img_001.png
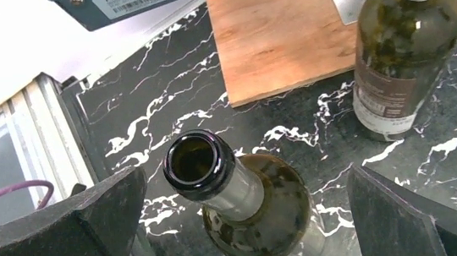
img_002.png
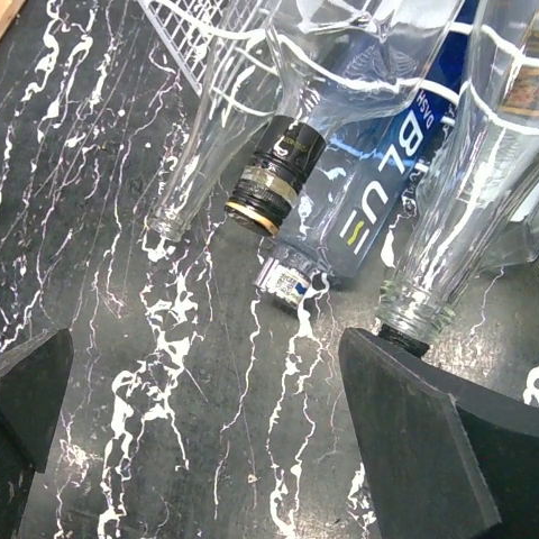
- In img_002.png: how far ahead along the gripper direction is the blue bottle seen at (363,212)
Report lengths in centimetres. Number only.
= 14.2
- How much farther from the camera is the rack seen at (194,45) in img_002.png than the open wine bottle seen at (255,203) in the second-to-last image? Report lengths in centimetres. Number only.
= 25.7
